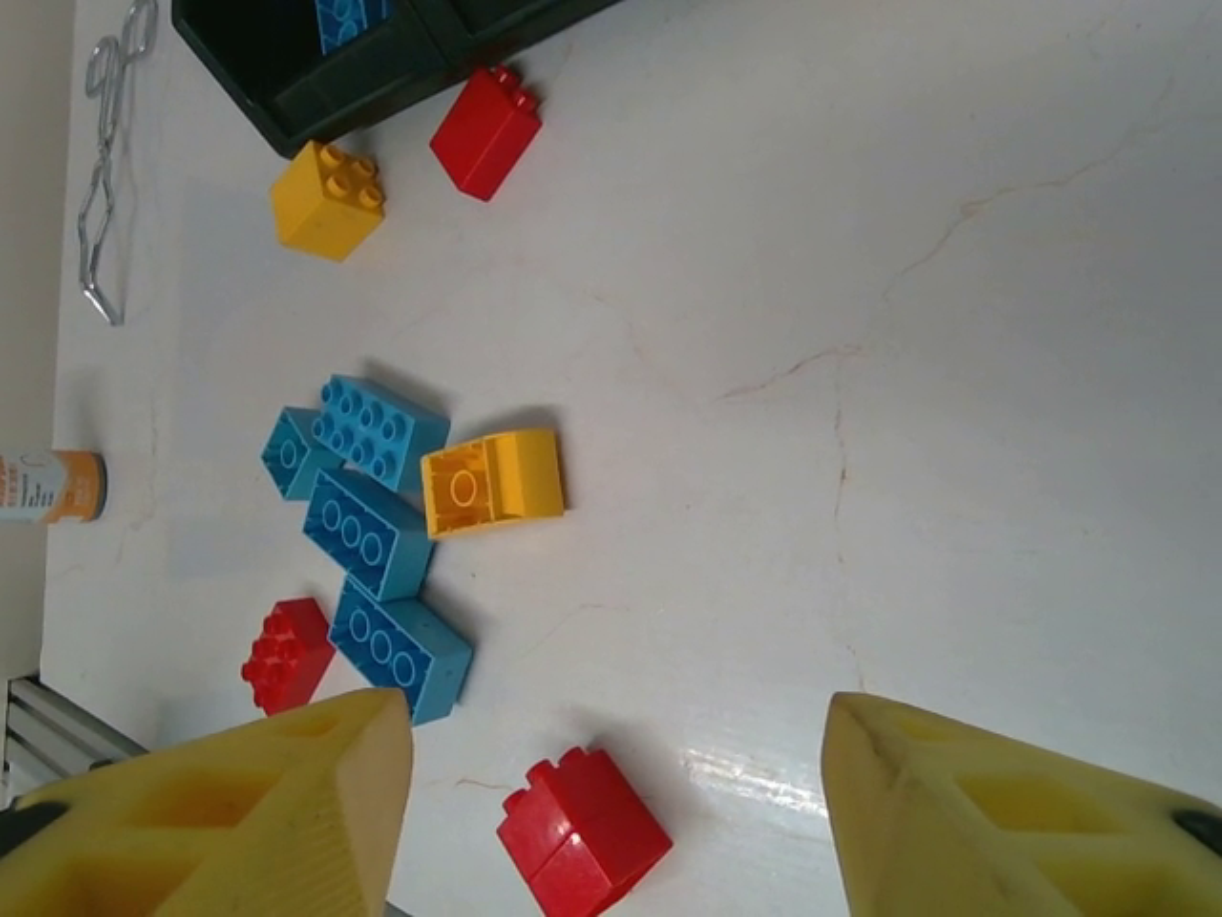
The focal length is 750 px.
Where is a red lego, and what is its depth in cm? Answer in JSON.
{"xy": [583, 839], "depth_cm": 22.2}
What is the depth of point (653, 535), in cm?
24.7
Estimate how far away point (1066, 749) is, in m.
0.174
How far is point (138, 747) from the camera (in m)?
0.496
